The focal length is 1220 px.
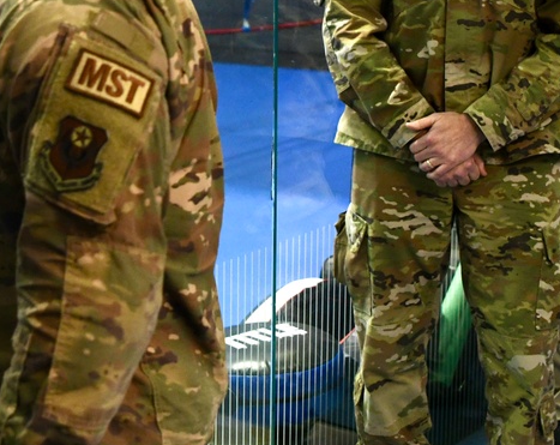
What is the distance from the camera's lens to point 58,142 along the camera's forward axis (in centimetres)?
114

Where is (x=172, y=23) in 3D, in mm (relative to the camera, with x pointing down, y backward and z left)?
(-209, -1272, 113)

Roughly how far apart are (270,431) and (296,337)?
54cm

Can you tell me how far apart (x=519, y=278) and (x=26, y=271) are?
1605 mm

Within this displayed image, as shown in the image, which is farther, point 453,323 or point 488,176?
point 453,323

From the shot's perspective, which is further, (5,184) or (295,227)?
(295,227)

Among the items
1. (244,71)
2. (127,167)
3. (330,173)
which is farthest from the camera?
(330,173)

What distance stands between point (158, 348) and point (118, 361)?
17cm

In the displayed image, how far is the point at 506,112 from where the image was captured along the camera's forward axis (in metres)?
2.48

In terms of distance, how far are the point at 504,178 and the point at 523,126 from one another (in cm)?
13

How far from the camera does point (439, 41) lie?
257cm

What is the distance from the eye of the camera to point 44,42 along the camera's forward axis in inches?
45.4

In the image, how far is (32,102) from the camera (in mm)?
1160

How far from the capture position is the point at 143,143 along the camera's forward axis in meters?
1.18

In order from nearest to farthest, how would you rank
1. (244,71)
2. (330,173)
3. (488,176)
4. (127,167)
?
(127,167), (244,71), (488,176), (330,173)

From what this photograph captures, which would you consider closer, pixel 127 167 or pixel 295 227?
pixel 127 167

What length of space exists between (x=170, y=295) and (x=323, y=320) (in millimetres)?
1645

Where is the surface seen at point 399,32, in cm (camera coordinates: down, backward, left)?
(-40, -260, -26)

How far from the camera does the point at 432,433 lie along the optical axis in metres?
3.41

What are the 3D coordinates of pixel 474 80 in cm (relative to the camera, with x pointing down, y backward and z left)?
(-30, -256, -41)

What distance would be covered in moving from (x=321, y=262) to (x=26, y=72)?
1.97m

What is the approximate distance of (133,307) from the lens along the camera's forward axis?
118 centimetres

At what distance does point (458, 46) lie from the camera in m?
2.56
